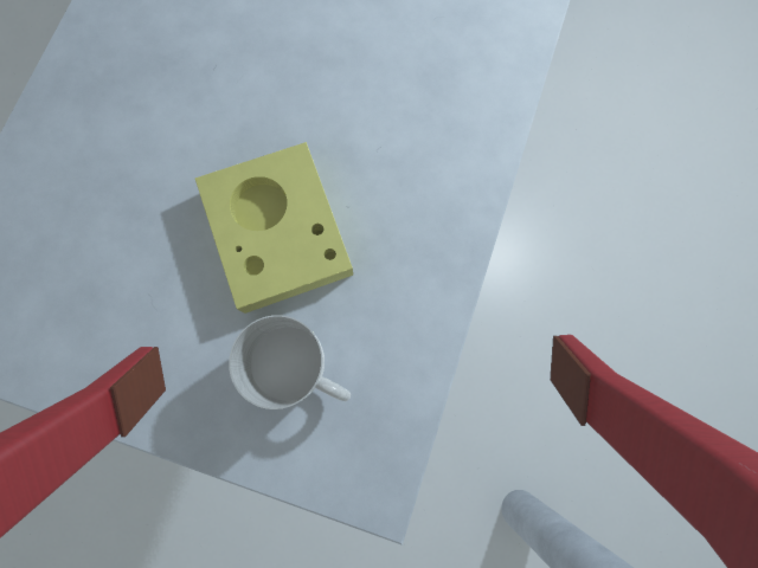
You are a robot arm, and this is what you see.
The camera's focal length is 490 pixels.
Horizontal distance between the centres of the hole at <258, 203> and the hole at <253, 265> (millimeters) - 59 mm
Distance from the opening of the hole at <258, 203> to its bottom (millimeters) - 19 mm
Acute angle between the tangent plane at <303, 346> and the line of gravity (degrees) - 90°
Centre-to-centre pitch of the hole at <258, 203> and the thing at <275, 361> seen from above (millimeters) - 149 mm
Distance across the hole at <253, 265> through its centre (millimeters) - 19 mm
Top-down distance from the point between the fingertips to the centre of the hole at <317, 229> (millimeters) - 137 mm
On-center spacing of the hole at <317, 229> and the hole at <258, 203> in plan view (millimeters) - 61 mm
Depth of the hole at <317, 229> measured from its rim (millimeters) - 23 mm
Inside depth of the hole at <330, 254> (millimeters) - 13 mm
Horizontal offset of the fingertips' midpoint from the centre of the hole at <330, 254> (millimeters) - 110 mm
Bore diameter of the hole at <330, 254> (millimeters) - 11 mm
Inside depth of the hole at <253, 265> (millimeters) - 12 mm
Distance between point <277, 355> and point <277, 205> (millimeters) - 145 mm
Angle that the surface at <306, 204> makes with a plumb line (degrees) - 90°
